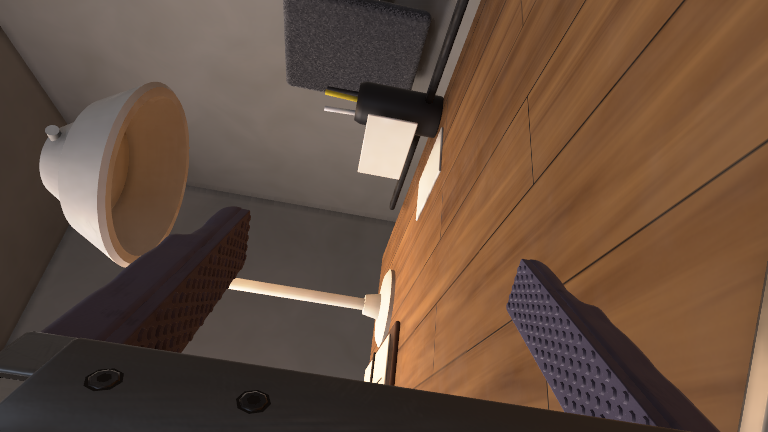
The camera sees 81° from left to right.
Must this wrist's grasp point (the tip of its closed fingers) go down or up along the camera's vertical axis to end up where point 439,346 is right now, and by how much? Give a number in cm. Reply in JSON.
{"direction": "down", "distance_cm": 18.3}

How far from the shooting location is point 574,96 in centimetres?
39.0

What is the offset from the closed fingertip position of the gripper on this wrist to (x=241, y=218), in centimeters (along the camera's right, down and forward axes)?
(-5.2, -1.8, -1.9)

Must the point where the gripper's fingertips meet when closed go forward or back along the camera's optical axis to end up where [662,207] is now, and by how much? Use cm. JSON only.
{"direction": "forward", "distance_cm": 7.2}

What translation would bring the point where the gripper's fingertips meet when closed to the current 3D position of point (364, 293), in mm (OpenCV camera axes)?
(-132, 505, 2856)

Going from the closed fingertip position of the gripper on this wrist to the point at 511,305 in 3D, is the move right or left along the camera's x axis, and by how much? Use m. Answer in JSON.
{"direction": "right", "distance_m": 0.053}

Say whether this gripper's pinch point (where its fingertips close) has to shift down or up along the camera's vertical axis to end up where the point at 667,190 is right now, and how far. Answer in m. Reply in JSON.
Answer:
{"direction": "up", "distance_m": 0.033}

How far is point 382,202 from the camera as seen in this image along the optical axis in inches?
123.32

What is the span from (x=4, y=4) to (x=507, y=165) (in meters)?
2.55

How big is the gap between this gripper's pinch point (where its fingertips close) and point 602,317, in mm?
82

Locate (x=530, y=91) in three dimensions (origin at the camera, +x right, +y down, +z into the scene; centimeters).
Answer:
(16.2, -13.8, 49.8)

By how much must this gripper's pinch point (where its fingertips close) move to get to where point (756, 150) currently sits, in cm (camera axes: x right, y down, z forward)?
(16.8, -4.8, 1.8)

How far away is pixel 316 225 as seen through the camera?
127.22 inches

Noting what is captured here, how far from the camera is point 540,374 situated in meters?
0.36

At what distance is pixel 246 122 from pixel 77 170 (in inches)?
68.50

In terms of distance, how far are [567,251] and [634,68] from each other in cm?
14.0

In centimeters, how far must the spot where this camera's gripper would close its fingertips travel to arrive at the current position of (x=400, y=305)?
99.4

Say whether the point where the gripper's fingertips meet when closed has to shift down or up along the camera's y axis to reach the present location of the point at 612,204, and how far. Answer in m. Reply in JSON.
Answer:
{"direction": "up", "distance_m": 0.026}

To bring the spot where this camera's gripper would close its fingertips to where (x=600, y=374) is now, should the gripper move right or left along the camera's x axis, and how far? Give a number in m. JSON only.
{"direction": "right", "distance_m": 0.057}

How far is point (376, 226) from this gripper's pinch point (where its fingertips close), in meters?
3.12
